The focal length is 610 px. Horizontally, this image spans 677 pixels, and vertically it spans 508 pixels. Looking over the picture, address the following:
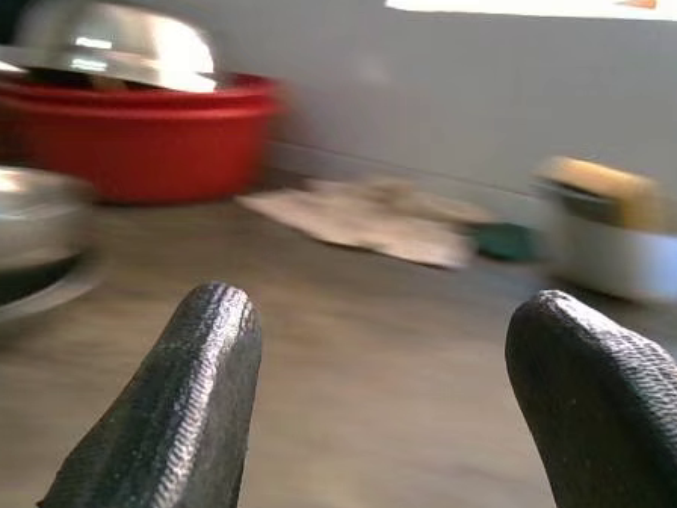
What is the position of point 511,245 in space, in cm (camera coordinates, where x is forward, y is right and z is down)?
(53.5, 15.1, -0.7)

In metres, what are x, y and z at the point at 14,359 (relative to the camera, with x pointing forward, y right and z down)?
(0.305, -0.163, 0.053)

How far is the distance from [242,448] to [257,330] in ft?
0.072

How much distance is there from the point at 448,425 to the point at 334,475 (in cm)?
6.7

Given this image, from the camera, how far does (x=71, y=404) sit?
0.275 metres

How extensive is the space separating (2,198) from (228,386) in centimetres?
35.9

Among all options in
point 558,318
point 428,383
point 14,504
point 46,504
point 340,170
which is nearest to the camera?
point 46,504

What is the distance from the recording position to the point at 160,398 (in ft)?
0.217

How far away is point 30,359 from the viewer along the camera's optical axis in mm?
308

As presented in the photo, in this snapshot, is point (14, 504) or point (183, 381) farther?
point (14, 504)

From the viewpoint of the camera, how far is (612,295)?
0.445 metres

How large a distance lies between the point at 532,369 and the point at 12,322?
27.3 centimetres

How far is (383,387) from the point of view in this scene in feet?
1.033

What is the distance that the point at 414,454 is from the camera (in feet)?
0.873

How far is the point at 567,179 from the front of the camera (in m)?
0.442

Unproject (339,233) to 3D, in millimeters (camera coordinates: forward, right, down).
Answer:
(543, 1, -18)

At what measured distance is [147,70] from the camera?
0.551m

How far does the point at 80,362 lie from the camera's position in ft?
1.015

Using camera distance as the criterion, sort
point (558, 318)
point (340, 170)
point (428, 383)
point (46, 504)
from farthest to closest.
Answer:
1. point (340, 170)
2. point (428, 383)
3. point (558, 318)
4. point (46, 504)

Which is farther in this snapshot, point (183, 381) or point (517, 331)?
point (517, 331)

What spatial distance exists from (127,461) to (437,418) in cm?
25.2

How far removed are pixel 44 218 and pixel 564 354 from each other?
0.945 ft

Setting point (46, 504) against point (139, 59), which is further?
point (139, 59)
